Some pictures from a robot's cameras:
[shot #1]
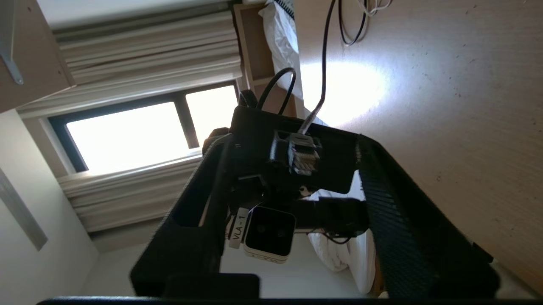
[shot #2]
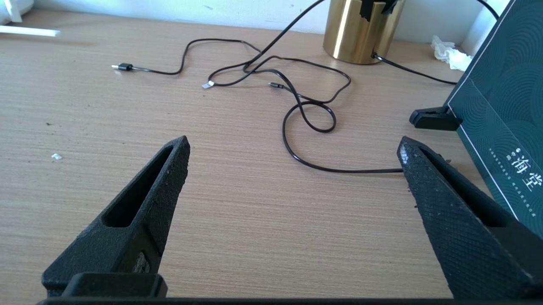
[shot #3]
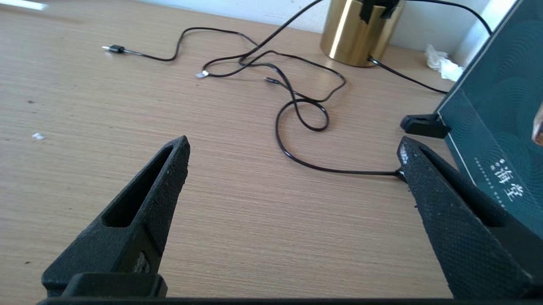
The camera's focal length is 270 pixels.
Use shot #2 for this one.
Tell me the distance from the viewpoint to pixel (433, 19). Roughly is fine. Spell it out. Two feet
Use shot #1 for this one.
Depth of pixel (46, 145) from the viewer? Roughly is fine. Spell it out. Eight feet
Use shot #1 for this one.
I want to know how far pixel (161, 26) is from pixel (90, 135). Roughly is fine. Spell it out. Four feet
